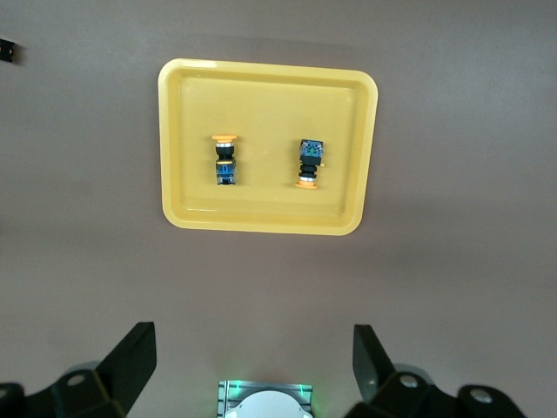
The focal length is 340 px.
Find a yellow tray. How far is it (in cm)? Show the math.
Position in the image: (262, 220)
Edge pixels: (160, 141), (370, 155)
Size in pixels = √((370 - 160)² + (155 - 141)²) = 210 px
Real size ≈ 33.4 cm
Distance from the camera = focal length · real size / size in pixels = 340 · 33.4 / 210 = 54.1 cm
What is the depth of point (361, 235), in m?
0.61
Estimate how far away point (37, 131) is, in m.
0.54
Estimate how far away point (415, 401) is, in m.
0.10
